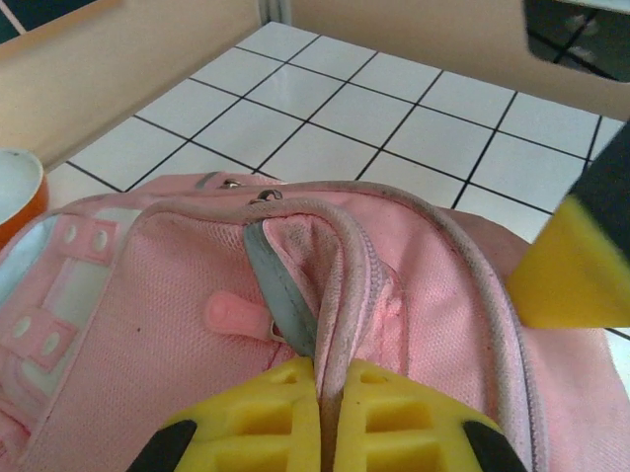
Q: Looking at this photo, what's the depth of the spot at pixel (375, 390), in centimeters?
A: Close to 7.4 cm.
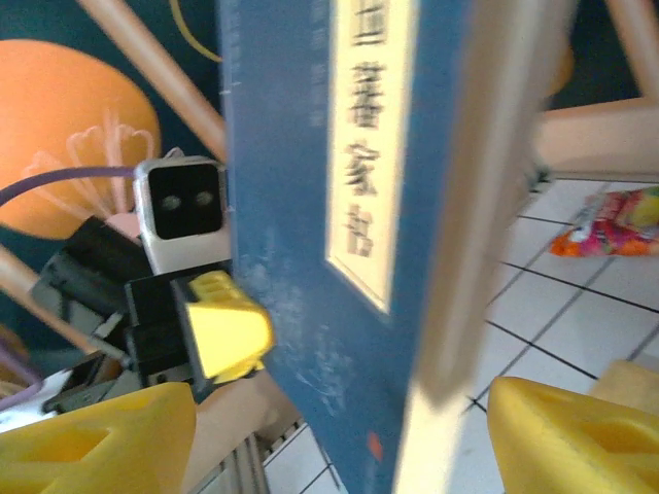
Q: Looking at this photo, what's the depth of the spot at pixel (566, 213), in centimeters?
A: Close to 63.4 cm.
